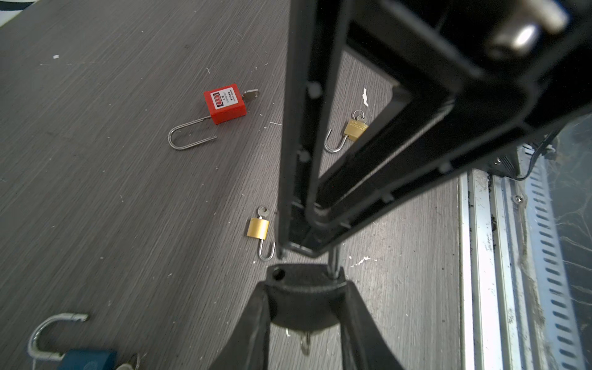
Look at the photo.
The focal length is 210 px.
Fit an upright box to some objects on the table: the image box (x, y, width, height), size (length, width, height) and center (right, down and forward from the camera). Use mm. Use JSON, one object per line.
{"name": "red padlock", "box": [168, 84, 91, 66], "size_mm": [125, 50, 22], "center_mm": [-113, -88, 278]}

